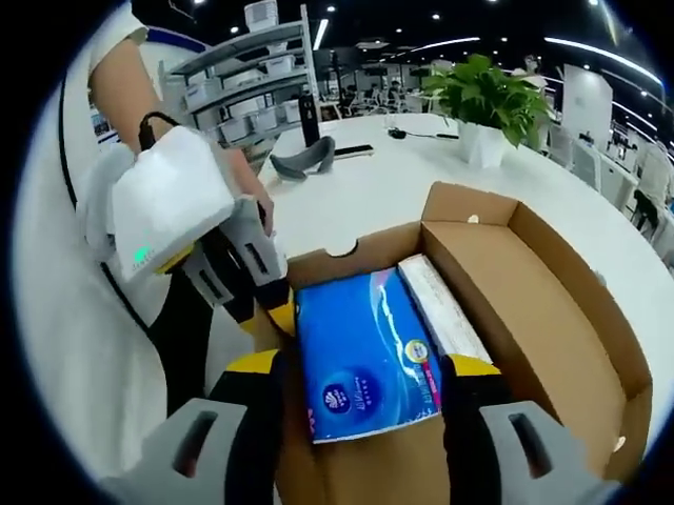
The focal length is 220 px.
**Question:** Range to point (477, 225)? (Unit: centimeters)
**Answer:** 21.3

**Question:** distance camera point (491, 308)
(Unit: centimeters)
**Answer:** 12.2

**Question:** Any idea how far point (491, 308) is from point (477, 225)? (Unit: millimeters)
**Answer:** 123

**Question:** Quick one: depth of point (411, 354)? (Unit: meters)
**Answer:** 0.137

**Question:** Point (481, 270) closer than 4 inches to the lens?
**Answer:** no

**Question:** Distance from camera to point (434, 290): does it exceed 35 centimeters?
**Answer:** no

